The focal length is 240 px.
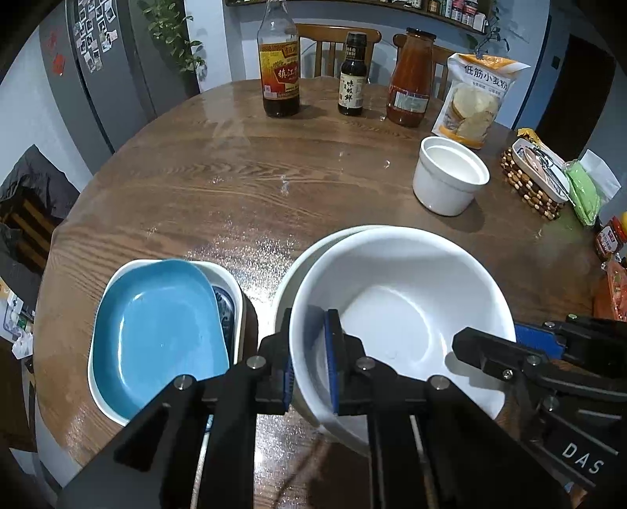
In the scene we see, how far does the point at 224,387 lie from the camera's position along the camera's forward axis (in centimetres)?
6.4

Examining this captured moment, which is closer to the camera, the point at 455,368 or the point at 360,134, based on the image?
the point at 455,368

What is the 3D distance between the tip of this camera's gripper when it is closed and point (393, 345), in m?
0.050

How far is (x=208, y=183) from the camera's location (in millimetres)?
266

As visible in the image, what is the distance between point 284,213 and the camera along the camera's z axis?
0.784 ft

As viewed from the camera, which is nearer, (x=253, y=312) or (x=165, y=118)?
(x=253, y=312)

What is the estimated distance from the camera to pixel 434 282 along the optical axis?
132mm

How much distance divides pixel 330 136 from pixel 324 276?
283 millimetres

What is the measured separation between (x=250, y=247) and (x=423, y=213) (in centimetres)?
18.6

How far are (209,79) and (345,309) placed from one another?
4.852ft

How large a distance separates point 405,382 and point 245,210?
219mm

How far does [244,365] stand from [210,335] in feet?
0.319

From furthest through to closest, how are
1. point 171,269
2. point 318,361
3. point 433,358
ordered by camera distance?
1. point 171,269
2. point 433,358
3. point 318,361

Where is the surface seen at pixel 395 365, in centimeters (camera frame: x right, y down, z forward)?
(4.6, 6.3, 12.2)

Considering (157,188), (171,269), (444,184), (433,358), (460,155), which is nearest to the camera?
(433,358)

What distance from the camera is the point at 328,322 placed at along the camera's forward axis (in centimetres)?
10.5

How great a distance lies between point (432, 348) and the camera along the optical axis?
12.8 cm

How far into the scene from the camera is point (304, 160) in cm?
28.7

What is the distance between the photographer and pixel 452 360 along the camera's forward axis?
0.116 meters

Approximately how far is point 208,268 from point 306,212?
0.113 meters

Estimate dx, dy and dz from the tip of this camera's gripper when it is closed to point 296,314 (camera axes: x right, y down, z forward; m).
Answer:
(-0.007, -0.012, -0.038)

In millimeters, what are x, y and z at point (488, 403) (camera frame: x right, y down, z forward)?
(82, 70, 75)

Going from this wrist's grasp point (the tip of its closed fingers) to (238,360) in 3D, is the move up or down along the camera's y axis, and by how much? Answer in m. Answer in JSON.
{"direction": "down", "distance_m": 0.033}

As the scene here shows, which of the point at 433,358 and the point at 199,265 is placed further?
the point at 199,265

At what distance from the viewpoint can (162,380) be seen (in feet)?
0.455

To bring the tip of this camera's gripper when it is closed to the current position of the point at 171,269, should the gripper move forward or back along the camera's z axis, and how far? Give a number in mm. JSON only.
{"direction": "forward", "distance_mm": 39}

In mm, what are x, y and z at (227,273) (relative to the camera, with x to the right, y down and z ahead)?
(-65, 13, 170)
